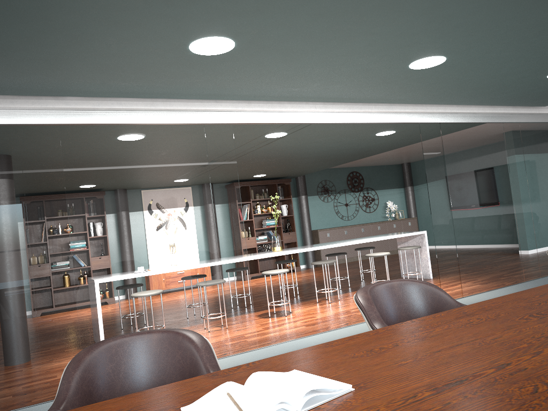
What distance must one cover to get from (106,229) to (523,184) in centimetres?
452

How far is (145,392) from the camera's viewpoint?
1038mm

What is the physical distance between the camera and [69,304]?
312 centimetres

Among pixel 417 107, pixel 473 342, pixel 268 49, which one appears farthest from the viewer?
pixel 417 107

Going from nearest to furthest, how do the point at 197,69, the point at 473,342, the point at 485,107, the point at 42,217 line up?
1. the point at 473,342
2. the point at 197,69
3. the point at 42,217
4. the point at 485,107

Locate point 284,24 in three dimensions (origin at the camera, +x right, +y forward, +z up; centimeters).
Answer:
(6, 239, 91)

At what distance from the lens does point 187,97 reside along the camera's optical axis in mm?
3458

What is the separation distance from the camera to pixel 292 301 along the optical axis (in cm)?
632

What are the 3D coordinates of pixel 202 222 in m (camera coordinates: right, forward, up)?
(-0.54, 3.59, -0.13)

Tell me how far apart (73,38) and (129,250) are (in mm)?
1536

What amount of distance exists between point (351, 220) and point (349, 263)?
125 centimetres

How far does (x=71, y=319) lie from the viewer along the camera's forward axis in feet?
10.2

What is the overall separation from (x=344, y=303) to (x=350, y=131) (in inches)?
81.2

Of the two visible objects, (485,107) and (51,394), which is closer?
(51,394)

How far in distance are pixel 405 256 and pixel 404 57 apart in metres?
3.95

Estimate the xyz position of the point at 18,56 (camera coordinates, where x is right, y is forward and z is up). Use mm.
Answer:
(-1293, 2401, 751)

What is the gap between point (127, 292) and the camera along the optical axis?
10.8ft

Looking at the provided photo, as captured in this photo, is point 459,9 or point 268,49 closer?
point 459,9

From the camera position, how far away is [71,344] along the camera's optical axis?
10.2 feet

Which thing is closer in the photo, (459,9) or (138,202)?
(459,9)

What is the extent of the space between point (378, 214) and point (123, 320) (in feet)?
30.6

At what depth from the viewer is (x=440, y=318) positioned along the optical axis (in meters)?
1.40

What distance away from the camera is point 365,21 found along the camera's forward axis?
2.46m
